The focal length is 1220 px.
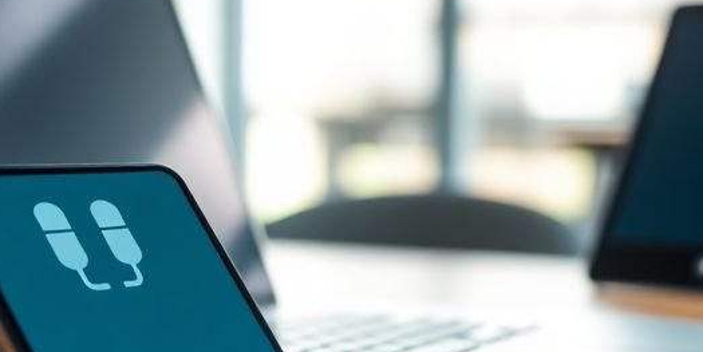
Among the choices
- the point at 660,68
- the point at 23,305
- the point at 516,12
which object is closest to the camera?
the point at 23,305

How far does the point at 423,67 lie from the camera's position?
4696 millimetres

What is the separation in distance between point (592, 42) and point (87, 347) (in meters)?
4.11

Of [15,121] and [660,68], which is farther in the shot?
[660,68]

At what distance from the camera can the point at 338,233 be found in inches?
69.8

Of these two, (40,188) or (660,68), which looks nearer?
(40,188)

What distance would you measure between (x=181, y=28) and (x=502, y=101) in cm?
381

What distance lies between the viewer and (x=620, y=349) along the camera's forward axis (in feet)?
2.10

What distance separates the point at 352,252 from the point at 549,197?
316cm

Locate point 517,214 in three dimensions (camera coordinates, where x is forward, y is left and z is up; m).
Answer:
(1.66, -0.23, -0.05)

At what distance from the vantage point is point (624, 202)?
3.57ft

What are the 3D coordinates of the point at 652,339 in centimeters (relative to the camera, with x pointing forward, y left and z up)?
(69, -17, -9)

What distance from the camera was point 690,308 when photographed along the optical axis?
95 centimetres

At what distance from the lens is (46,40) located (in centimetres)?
69

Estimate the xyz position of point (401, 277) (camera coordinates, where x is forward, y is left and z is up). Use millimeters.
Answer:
(1165, -48, -98)

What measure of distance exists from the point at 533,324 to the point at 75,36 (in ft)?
1.06

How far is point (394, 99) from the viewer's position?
4.75 m

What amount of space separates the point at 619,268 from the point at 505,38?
3.57 meters

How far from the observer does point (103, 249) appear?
43 centimetres

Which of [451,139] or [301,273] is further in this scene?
[451,139]

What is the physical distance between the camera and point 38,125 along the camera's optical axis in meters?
0.66

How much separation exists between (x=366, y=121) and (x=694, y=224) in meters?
3.77

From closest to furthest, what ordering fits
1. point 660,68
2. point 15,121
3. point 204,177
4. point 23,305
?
1. point 23,305
2. point 15,121
3. point 204,177
4. point 660,68
